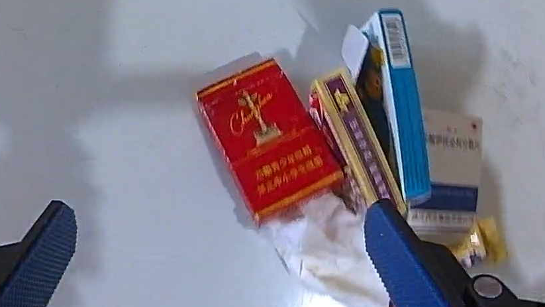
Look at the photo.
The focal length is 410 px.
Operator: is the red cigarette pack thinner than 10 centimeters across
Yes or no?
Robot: yes
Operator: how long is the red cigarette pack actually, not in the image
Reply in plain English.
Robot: The length of the red cigarette pack is about 8.4 centimeters.
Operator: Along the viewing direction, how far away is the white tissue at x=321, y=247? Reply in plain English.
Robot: The estimated depth of the white tissue at x=321, y=247 from the camera is 21.4 centimeters.
